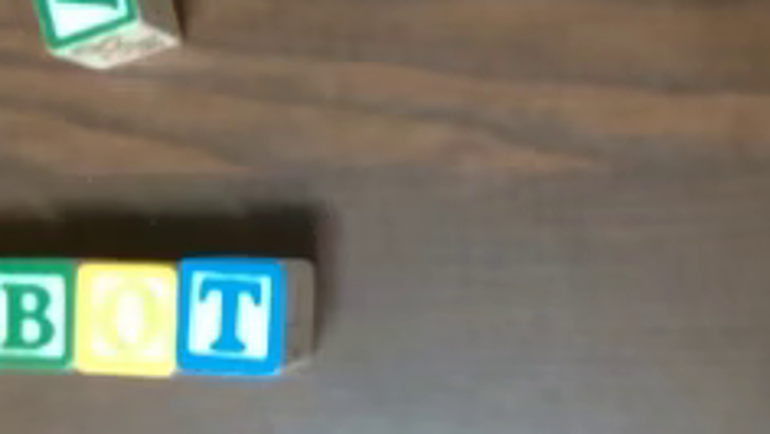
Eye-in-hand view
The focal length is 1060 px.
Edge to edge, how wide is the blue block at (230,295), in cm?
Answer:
I'd say 3.0 cm.
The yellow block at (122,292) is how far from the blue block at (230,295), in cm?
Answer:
It comes to 3.1 cm.
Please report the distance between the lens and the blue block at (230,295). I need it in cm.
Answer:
28.6 cm or so.
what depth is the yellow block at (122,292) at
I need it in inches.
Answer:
11.5 in or so.
